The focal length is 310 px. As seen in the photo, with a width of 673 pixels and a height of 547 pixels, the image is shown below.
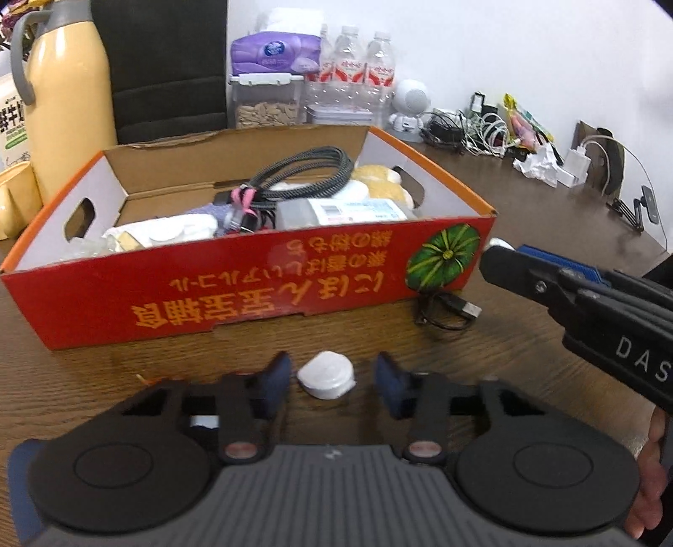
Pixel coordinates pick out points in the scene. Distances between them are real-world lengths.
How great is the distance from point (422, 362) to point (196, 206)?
0.890 feet

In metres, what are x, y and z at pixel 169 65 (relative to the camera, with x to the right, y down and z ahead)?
(-0.254, -0.332, 0.349)

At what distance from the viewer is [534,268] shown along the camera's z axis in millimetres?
135

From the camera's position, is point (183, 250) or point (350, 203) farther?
point (350, 203)

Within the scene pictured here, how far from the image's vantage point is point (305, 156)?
0.261m

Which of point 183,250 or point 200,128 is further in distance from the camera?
point 200,128

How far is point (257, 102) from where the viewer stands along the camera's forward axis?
1.381 ft

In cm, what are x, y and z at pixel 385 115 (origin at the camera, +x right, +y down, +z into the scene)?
(10.8, -35.0, 59.1)

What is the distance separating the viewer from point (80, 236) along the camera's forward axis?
0.655ft

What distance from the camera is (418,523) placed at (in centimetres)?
3.9

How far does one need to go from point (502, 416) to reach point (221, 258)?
13.7 cm

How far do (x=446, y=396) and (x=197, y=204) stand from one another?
31.6cm

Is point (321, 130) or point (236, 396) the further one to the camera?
point (321, 130)

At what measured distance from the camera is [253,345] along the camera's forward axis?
0.183m

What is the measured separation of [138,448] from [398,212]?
177 mm

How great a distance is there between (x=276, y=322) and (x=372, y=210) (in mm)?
93

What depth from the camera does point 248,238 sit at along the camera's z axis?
0.147m

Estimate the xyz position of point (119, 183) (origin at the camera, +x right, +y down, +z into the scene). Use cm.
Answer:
(-25.1, -11.5, 29.1)

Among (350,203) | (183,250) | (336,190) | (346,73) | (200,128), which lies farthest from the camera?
(346,73)

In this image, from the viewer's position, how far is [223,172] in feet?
1.106

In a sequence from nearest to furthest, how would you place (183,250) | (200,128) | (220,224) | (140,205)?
(183,250)
(220,224)
(140,205)
(200,128)

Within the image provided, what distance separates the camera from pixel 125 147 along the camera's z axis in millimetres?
271

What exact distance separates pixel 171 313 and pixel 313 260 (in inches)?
3.48
